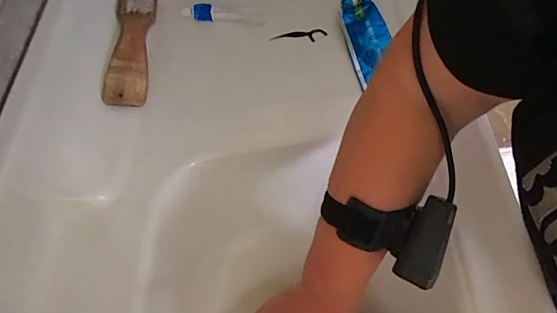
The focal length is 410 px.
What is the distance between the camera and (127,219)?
1.495ft

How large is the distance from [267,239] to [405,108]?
0.893 ft

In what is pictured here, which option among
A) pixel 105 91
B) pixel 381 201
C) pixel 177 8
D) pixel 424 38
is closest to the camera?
pixel 424 38

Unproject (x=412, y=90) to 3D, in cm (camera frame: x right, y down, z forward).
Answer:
(9.7, -4.8, 28.3)

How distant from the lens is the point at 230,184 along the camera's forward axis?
0.481 meters

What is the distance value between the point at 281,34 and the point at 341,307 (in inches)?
13.38

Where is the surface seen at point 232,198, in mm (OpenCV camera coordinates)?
(-49, 47, 487)

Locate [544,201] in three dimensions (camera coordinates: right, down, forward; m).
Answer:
(0.164, 0.028, 0.234)

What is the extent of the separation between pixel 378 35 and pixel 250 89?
0.177 m

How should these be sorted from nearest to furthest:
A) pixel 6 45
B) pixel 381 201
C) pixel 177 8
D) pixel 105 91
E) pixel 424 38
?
1. pixel 424 38
2. pixel 381 201
3. pixel 6 45
4. pixel 105 91
5. pixel 177 8

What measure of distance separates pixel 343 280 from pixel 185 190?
0.214 meters

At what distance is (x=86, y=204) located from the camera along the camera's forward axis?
0.441 m

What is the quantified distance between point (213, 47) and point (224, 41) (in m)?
0.015

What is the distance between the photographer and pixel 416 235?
31.8 cm

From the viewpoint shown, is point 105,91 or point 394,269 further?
point 105,91

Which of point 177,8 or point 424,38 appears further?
point 177,8

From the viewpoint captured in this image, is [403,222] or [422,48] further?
[403,222]

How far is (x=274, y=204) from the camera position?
50.0 centimetres

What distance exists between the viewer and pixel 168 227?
18.49 inches

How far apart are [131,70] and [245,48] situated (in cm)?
13.4

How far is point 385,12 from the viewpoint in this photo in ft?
1.926

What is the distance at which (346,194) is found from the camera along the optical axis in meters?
0.325

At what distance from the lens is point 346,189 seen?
1.072ft
